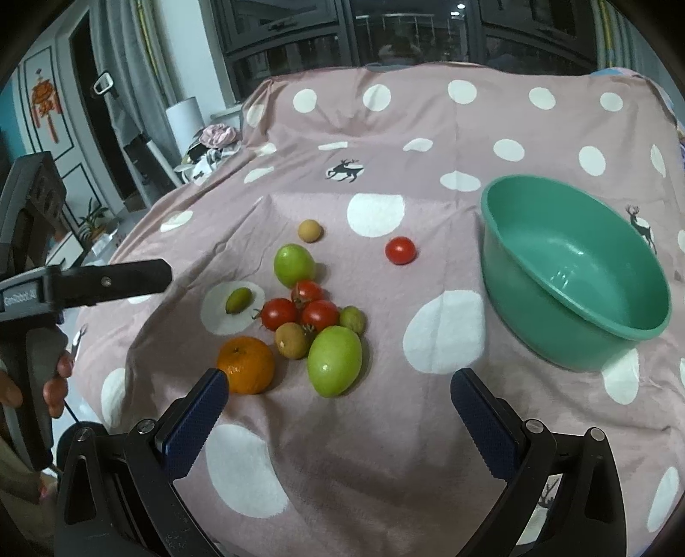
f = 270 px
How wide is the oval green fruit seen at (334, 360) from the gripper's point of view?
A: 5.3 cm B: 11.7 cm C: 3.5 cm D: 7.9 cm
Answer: C
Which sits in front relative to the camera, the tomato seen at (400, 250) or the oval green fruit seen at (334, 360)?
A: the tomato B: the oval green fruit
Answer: B
